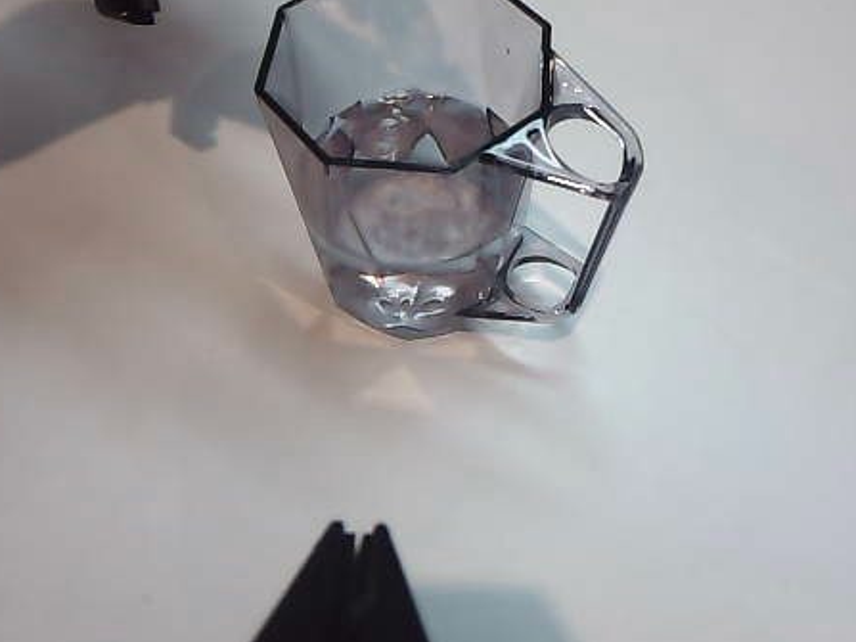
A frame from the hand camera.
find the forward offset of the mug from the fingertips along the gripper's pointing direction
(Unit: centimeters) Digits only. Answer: 20
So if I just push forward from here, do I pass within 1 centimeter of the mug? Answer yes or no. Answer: no
